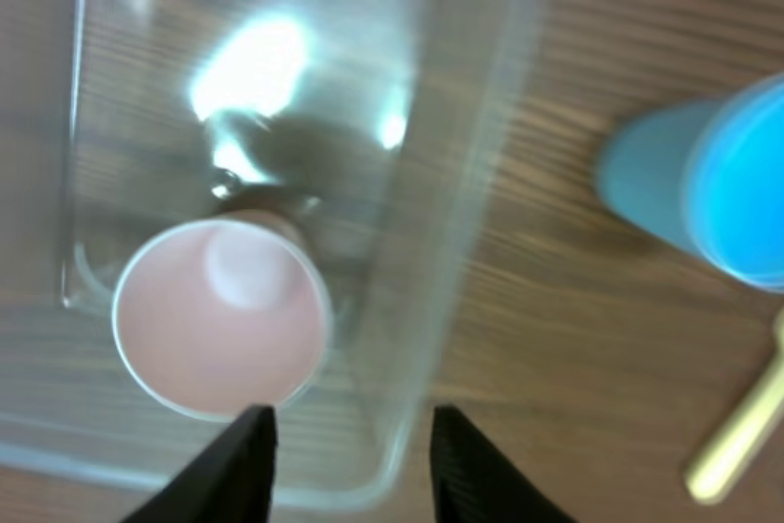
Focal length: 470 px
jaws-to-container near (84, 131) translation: Left by 13 centimeters, up by 3 centimeters and forward by 16 centimeters
